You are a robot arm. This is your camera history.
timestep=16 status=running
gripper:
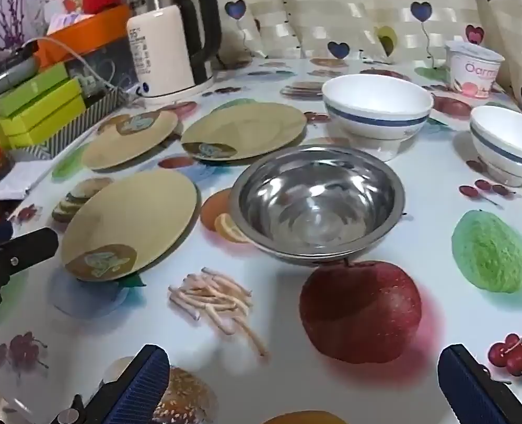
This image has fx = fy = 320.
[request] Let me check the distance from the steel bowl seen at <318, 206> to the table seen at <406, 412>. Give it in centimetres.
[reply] 17.7 cm
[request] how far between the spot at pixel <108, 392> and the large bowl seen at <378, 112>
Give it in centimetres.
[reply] 27.1 cm
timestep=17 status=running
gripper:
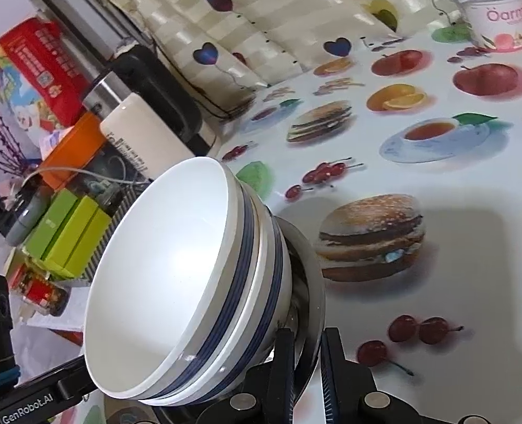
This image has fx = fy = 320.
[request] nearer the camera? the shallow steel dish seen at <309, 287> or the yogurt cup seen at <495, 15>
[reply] the shallow steel dish
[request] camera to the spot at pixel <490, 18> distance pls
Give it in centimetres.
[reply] 27.0 cm
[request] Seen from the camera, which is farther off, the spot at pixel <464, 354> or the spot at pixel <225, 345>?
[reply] the spot at pixel <464, 354>
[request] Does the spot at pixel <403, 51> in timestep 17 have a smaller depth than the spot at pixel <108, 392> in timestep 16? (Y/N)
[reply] N
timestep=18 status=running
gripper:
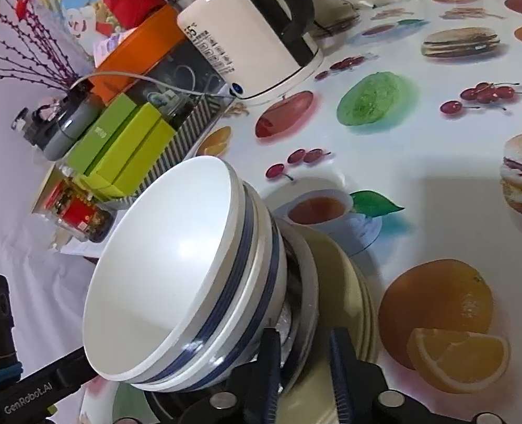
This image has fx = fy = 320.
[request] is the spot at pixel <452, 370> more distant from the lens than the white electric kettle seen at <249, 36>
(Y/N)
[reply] N
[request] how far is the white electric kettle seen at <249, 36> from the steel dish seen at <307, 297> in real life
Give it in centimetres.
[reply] 35.9 cm
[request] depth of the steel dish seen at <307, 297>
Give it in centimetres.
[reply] 12.9 cm
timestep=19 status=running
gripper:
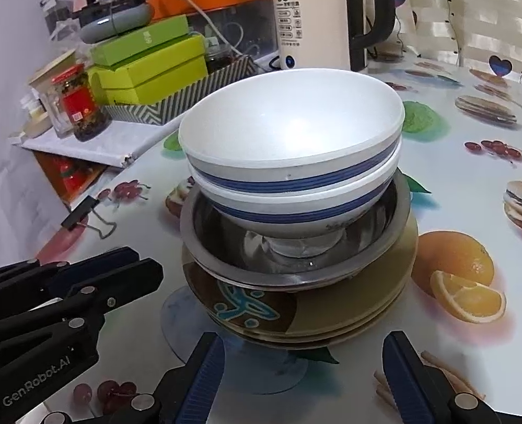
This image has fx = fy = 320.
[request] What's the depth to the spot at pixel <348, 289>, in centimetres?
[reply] 16.1 cm
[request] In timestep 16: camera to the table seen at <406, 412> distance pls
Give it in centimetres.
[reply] 13.9 cm
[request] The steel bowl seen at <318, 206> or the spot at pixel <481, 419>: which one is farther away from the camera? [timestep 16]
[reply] the steel bowl seen at <318, 206>
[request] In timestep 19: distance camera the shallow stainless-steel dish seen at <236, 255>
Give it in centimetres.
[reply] 19.8 cm
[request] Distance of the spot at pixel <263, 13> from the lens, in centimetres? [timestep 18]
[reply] 35.5 cm
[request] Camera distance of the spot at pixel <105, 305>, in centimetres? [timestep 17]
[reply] 16.0 cm
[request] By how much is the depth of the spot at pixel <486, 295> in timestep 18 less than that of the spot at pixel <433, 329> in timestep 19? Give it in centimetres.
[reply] 2.8 cm
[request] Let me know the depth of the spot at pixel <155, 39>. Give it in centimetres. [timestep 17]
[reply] 52.8 cm
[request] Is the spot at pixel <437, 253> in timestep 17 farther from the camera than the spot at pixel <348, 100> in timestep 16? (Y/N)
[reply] N
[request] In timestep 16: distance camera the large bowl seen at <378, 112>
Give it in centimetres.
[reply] 25.7 cm
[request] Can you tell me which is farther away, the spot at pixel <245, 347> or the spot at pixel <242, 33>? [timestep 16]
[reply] the spot at pixel <242, 33>
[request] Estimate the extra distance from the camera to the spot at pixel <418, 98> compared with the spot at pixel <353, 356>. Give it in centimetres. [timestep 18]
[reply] 16.6 cm
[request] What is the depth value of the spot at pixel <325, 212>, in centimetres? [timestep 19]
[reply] 13.0 cm
